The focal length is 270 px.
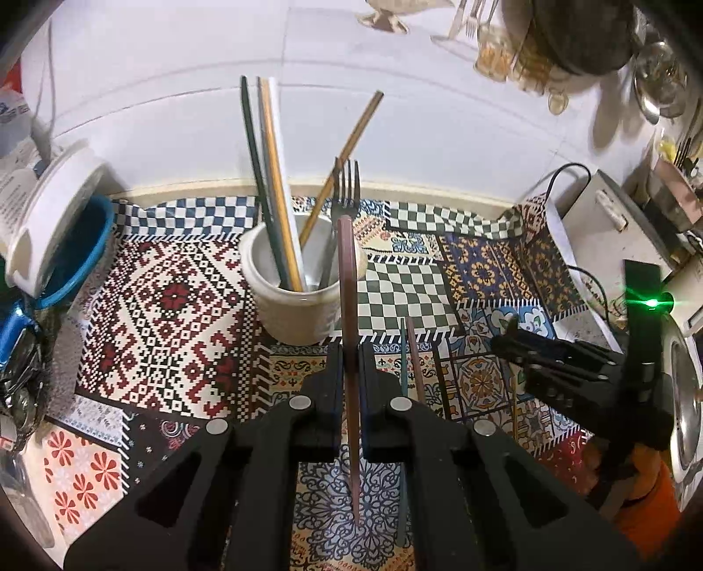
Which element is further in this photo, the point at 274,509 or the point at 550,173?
the point at 550,173

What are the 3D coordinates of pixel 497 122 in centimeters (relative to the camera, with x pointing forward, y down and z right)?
(28.6, -22.3, 20.2)

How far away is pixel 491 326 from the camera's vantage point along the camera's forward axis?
0.301m

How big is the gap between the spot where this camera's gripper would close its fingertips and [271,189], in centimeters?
14.4

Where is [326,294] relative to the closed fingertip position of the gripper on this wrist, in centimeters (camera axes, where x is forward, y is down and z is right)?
(5.1, -2.7, -1.7)

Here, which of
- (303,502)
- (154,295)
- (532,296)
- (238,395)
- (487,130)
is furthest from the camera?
(532,296)

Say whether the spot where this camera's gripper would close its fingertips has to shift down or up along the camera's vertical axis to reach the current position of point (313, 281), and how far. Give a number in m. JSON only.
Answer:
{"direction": "up", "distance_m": 0.036}

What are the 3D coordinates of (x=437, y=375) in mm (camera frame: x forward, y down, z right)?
(255, 95, 87)

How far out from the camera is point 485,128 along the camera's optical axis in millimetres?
296

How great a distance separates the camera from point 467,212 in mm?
405

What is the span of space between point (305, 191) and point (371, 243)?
112 millimetres

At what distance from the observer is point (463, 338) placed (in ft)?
0.922

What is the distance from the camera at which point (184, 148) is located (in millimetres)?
260

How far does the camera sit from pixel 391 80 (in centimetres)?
23.9

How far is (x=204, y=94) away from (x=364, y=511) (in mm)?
442

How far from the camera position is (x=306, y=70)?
0.219 metres

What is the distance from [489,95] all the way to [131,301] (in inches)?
19.89

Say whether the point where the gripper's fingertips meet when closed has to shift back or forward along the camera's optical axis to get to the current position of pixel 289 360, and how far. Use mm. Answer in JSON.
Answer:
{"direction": "forward", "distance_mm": 108}

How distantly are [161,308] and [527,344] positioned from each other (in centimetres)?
37.3

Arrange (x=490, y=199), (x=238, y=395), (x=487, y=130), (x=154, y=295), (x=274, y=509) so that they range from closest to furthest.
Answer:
(x=274, y=509) → (x=238, y=395) → (x=154, y=295) → (x=487, y=130) → (x=490, y=199)

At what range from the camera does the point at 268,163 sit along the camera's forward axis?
19.3 cm

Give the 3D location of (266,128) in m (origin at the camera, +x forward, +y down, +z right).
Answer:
(0.183, -0.124, -0.068)

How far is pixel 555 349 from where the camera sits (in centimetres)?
19.1

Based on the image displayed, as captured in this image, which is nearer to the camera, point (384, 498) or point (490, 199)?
point (384, 498)

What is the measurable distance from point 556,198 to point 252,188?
21.79 inches

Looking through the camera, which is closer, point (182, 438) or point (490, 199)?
point (182, 438)

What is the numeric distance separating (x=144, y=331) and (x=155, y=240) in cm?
13.3
